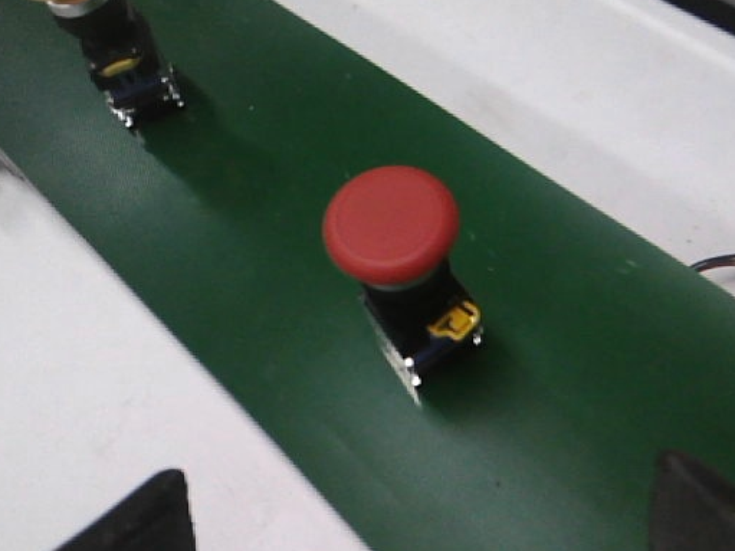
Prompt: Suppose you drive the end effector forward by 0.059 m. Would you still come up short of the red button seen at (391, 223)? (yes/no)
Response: Yes

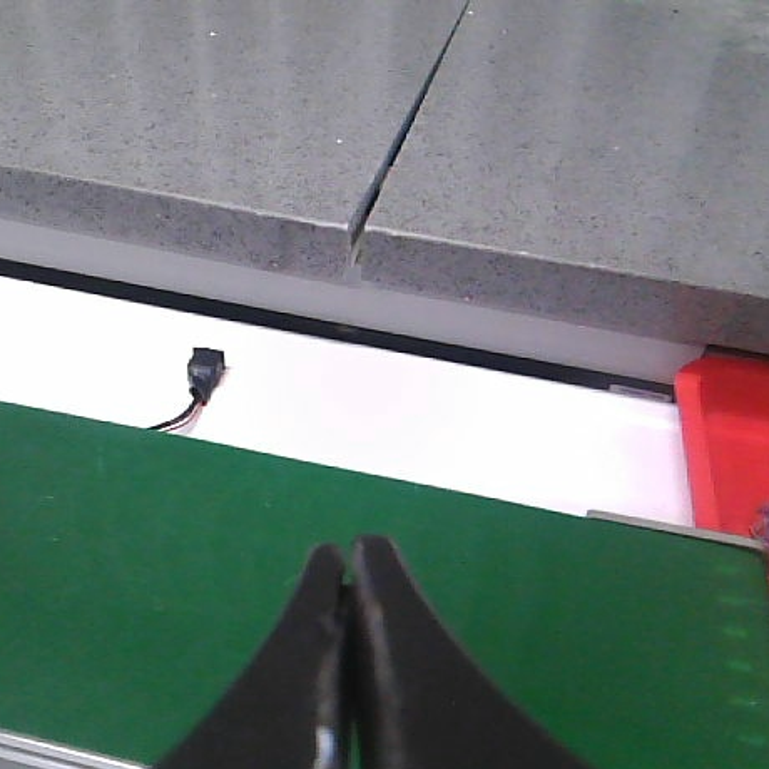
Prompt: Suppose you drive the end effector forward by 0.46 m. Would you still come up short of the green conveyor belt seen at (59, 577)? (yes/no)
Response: No

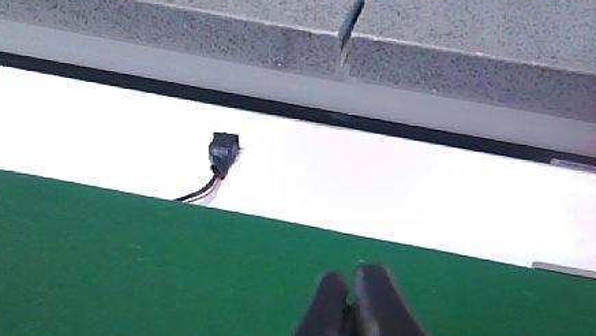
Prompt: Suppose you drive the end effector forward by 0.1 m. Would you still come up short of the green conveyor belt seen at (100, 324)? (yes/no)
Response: Yes

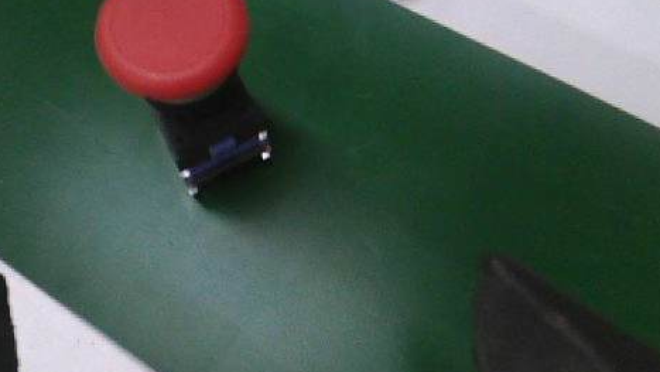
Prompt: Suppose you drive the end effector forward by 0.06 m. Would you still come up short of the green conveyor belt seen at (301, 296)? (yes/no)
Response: Yes

